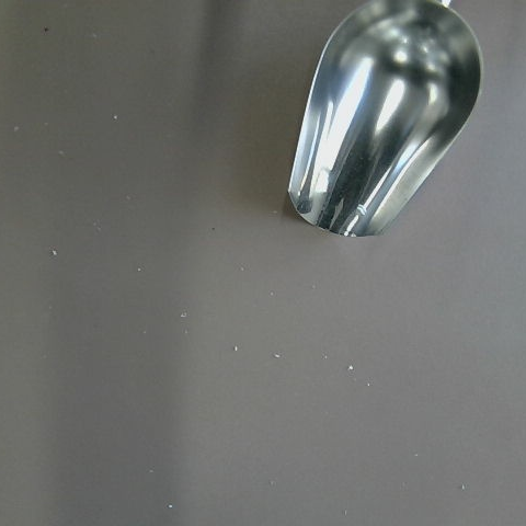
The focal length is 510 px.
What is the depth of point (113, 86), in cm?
33.1
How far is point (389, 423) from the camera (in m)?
0.357
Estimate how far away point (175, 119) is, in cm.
33.4
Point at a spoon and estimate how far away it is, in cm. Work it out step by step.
Pixel: (396, 88)
Opposite edges: (311, 90), (454, 138)
Apparent size = √((454 − 311)² + (138 − 90)²) = 151 px
Actual size ≈ 9.3 cm
Depth = focal length × actual size ÷ apparent size = 510 × 9.3 ÷ 151 = 31.4 cm
